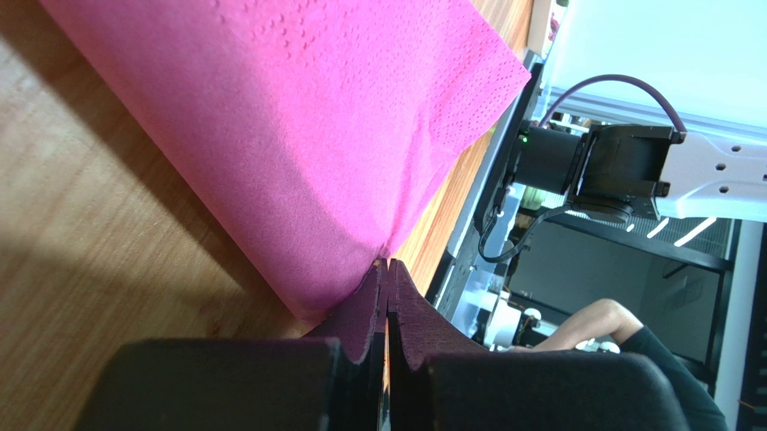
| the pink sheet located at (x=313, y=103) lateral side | left |
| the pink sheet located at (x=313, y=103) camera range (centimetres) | 7.8 |
